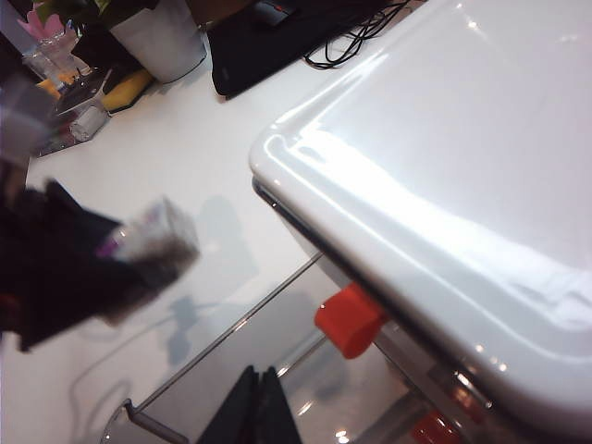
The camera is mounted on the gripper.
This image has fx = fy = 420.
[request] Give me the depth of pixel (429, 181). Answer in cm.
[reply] 10.1
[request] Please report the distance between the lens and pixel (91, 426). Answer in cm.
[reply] 32.0
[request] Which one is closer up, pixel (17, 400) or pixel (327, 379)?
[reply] pixel (327, 379)
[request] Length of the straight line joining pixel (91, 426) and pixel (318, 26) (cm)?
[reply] 57.1
